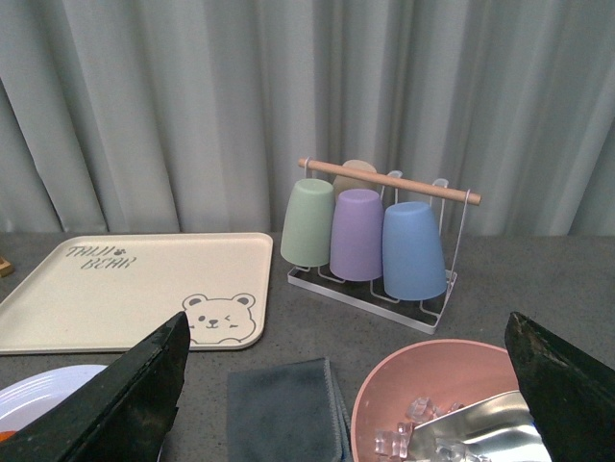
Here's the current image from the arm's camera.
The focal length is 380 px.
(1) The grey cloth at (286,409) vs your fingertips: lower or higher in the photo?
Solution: Lower.
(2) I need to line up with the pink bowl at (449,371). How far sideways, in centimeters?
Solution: Right by 12.8 cm.
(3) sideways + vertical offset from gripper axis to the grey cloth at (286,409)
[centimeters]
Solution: Left by 3.1 cm, down by 28.8 cm.
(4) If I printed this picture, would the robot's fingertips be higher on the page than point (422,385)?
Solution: Yes.
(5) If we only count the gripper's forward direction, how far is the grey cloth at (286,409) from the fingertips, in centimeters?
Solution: 17.9 cm.
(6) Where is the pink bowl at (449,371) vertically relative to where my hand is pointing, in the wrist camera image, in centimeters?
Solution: Down by 22.7 cm.
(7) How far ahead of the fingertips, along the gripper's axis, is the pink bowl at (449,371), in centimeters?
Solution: 17.7 cm.
